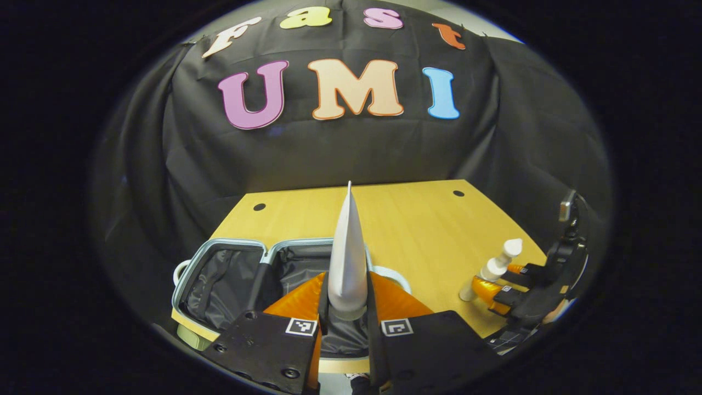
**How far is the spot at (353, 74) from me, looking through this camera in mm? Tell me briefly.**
Around 505 mm.

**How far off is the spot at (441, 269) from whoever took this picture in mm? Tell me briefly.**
Roughly 367 mm from the viewpoint.

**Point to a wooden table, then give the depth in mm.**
(417, 230), 510 mm

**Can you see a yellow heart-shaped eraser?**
No.

